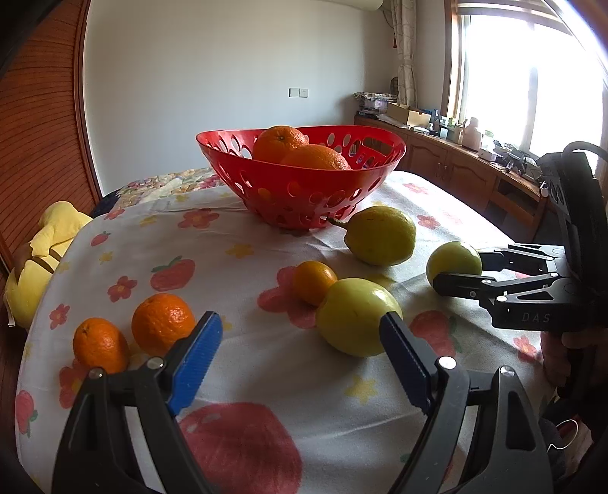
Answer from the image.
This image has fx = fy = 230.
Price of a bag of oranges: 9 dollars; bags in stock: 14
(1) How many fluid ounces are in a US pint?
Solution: 16 fluid ounces
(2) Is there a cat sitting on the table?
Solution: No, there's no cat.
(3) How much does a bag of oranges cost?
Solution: A bag of oranges costs 9 dollars.
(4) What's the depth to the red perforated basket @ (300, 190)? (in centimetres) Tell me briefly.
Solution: The depth of the red perforated basket @ (300, 190) is 18.5 centimetres.
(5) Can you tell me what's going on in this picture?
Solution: Black grippers are reaching over a table with a fruit-and-flower patterned cloth, where various fruits lie around a red basket holding more fruit.
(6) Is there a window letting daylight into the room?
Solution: Yes, bright daylight is coming in through a window on the right.
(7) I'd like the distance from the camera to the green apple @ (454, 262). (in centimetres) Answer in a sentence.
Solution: From the viewpoint of this photo, the green apple @ (454, 262) is 16.1 centimetres away.
